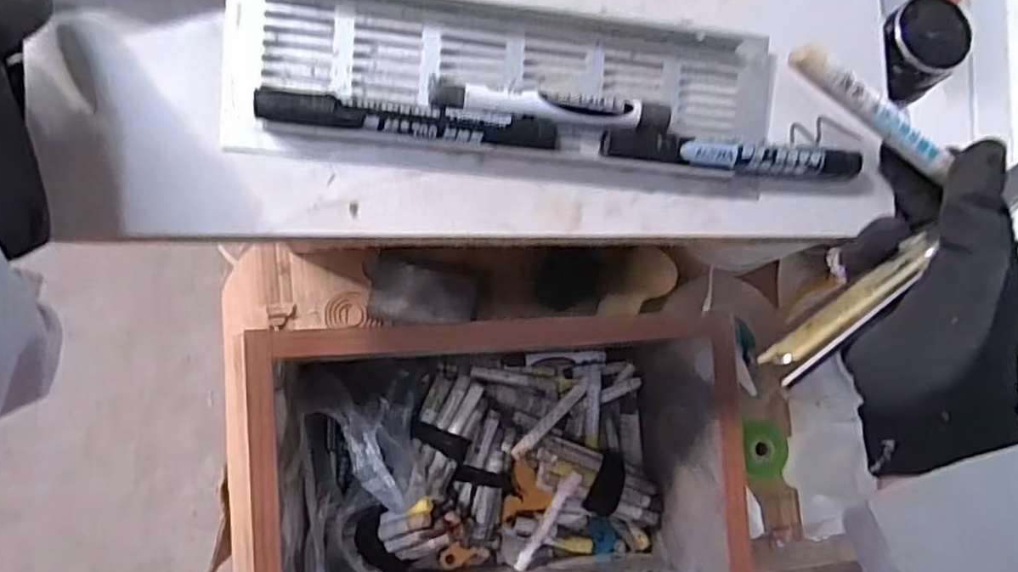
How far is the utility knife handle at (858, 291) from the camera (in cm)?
32.3
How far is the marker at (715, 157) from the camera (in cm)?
30.9
